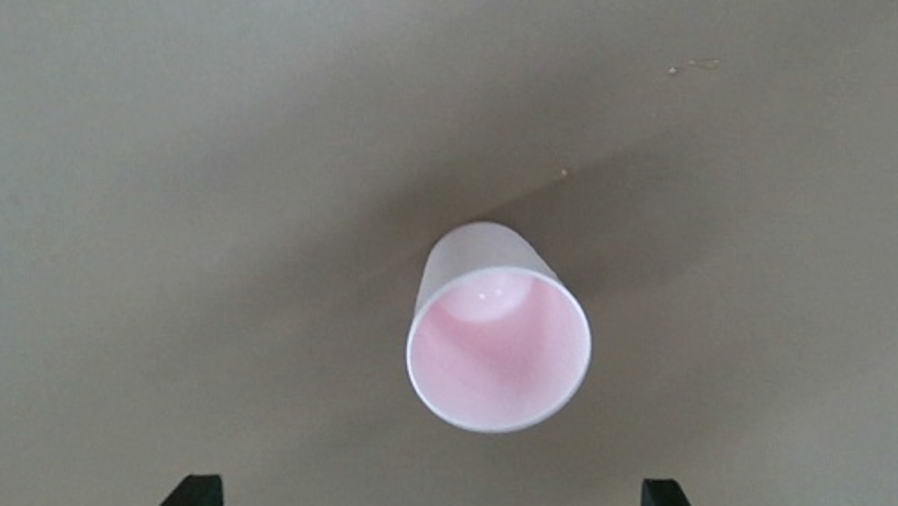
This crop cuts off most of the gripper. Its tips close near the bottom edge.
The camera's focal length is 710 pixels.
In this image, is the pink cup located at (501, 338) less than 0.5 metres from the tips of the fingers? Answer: yes
